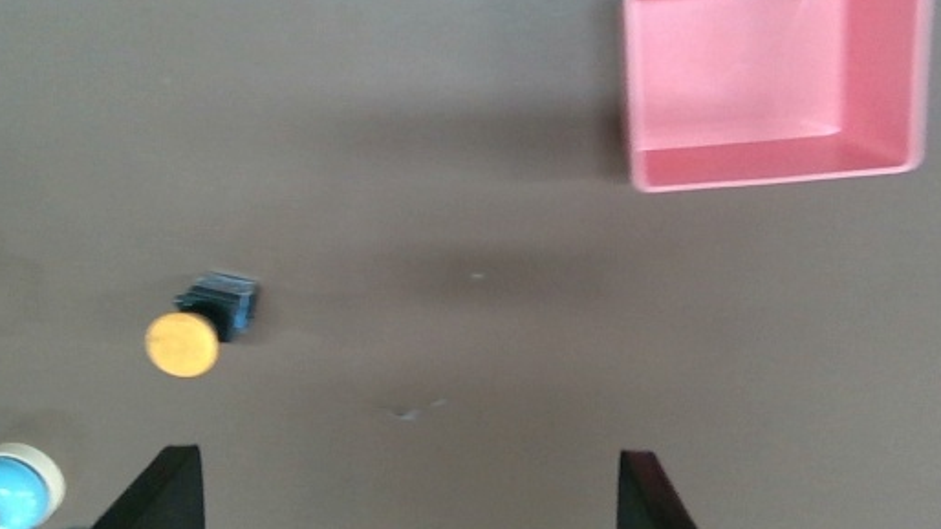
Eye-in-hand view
### How wide must the gripper open to fit around the yellow button?
1.6 inches

### Where along the depth axis is the yellow button, counting from the camera?
15.6 inches

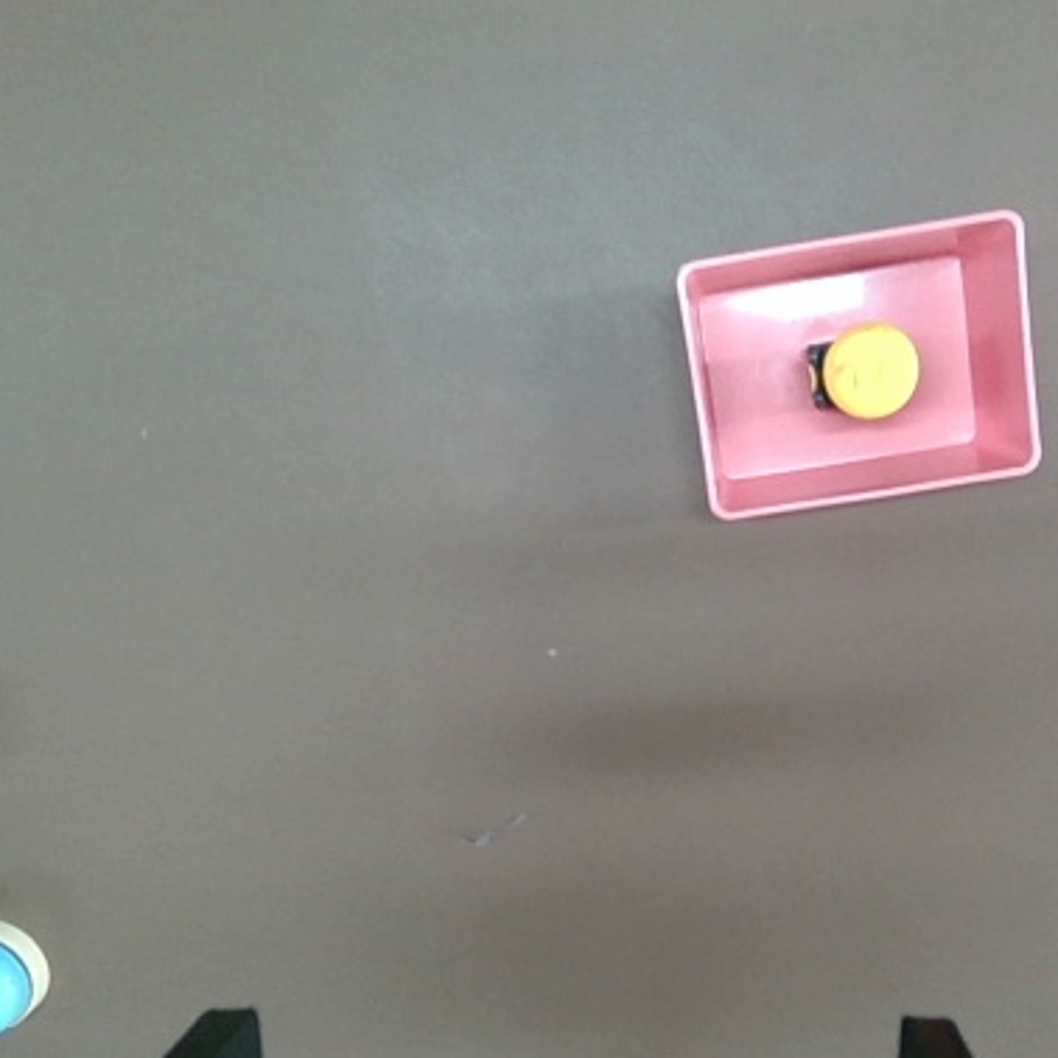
### Where along the depth axis is the pink box, counting from the camera?
20.1 inches

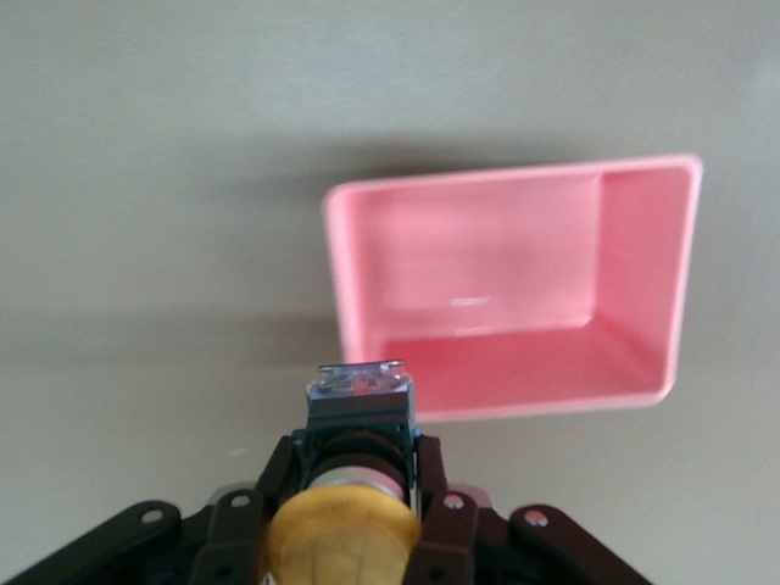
### Where along the depth axis is the pink box, counting from the camera?
10.5 inches

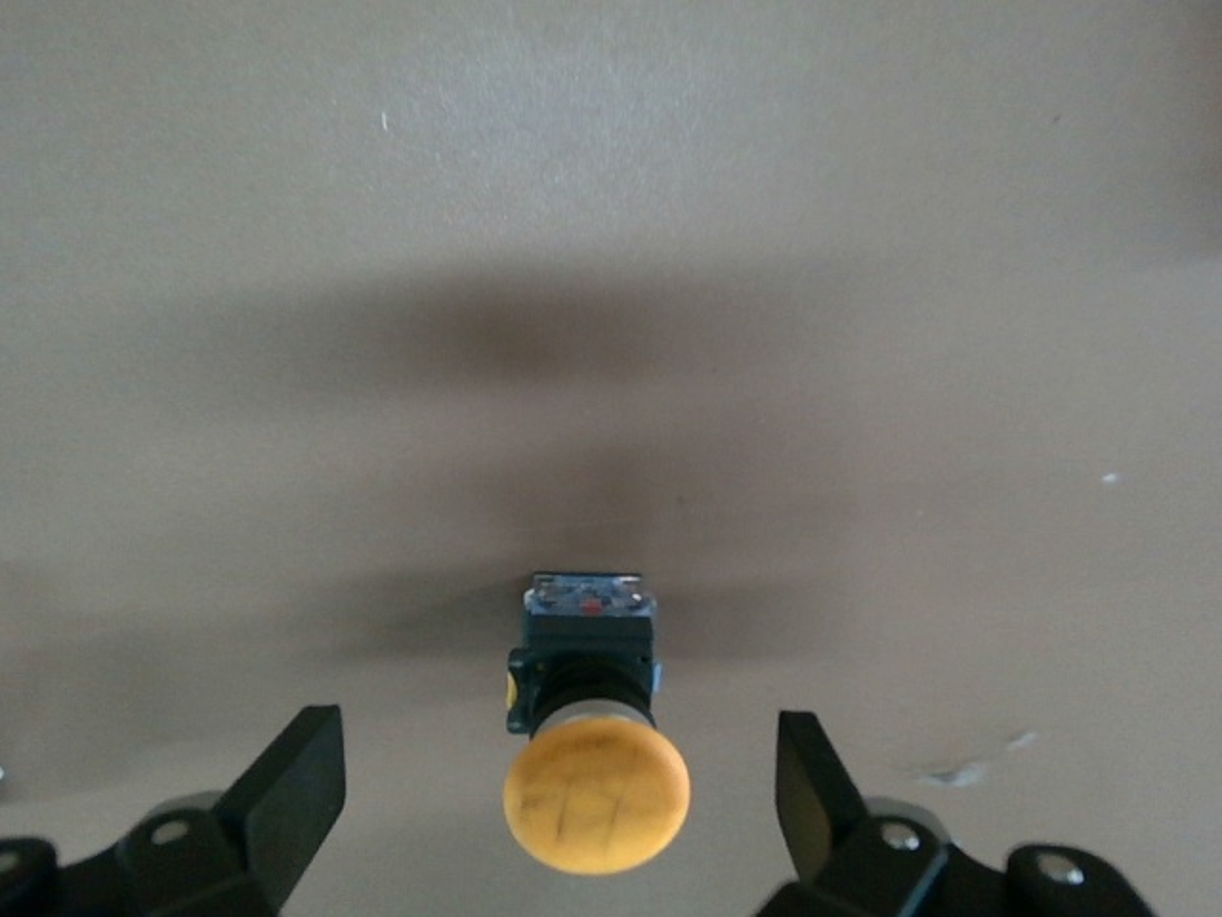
### Where along the depth axis is the yellow button at pixel (600, 788), counting from the camera?
5.9 inches

